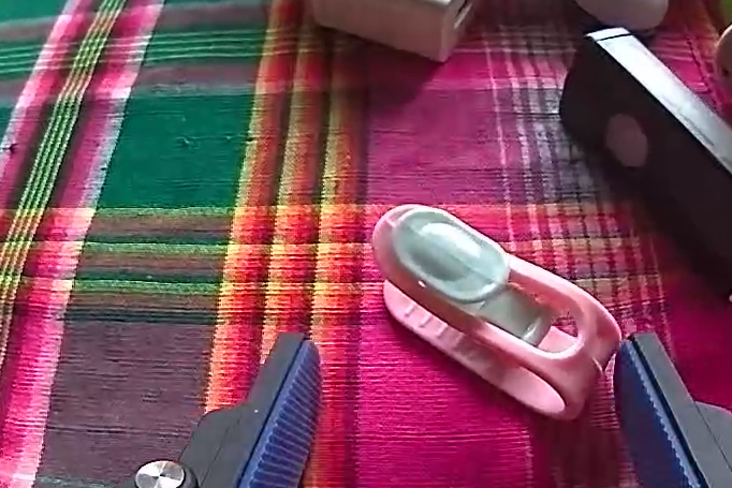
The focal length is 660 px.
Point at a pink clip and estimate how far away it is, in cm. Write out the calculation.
Position in the image: (455, 289)
Opposite edges: (372, 244), (600, 373)
Size in pixels = sqrt((600 - 372)^2 + (373 - 244)^2) = 262 px
Actual size: about 4.8 cm
Depth = focal length * actual size / size in pixels = 660 * 4.8 / 262 = 12.1 cm
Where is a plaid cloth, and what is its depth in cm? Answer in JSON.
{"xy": [20, 201], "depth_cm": 14.3}
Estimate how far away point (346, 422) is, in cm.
11.9
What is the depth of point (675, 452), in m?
0.083
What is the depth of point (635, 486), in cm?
11.4
